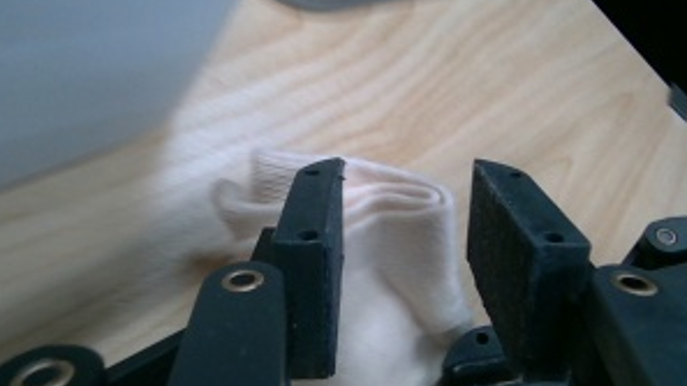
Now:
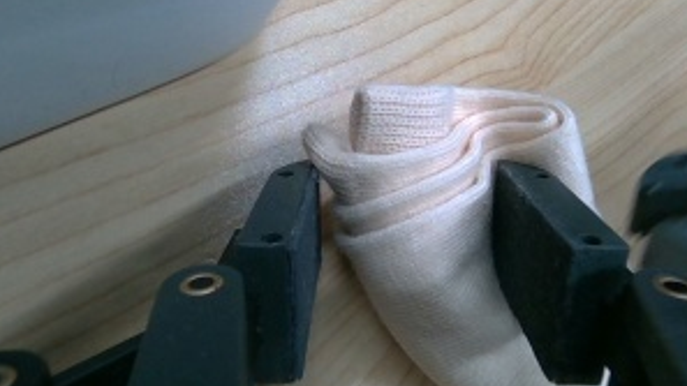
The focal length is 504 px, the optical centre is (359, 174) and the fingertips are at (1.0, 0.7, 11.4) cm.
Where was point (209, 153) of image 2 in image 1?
[125, 216]
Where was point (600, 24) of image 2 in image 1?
[464, 107]
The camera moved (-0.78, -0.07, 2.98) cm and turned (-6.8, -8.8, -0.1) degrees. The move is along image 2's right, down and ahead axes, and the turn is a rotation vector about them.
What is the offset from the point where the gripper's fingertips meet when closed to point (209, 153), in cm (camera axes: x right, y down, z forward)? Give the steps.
In image 1: (125, 216)
Lens distortion: small
With the camera's turn undone = (125, 216) rotated by (6.8, 8.8, 0.1) degrees = (214, 155)
Parallax in x = 214 − 209 = 5 px, too small to triangulate
Depth by eye ≈ 11.0 cm
Right of the camera = (x − centre x) × depth ÷ focal length = (209 − 359) × 11.0 ÷ 504 = -3.3 cm
Down from the camera = (y − centre y) × depth ÷ focal length = (153 − 174) × 11.0 ÷ 504 = -0.5 cm
From the fingertips = (right, down, depth) − fingertips = (-3.3, -0.5, 11.0) − (1.0, 0.7, 11.4) = (-4.3, -1.2, -0.4) cm
Would closing now pinch that exact spot? maybe
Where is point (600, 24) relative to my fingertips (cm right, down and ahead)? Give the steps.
In image 1: (464, 107)
Lens distortion: small
With the camera's turn undone = (464, 107) rotated by (6.8, 8.8, 0.1) degrees = (552, 40)
Parallax in x = 552 − 600 = -48 px
Pixels from centre = 552 − 359 = 193 px
Depth = (focal length × move right − pixels from centre × move ahead) ÷ parallax = (504 × (-0.78) − 193 × 2.98) ÷ (-48) = (-393.12 − 575.14) ÷ (-48) = -968.26 ÷ (-48) = 20.2 cm
Right of the camera = (x − centre x) × depth ÷ focal length = (600 − 359) × 20.2 ÷ 504 = 9.7 cm
Down from the camera = (y − centre y) × depth ÷ focal length = (24 − 174) × 20.2 ÷ 504 = -6.0 cm
From the fingertips = (right, down, depth) − fingertips = (9.7, -6.0, 20.2) − (1.0, 0.7, 11.4) = (8.7, -6.7, 8.8) cm
Would closing now pinch that exact spot? no
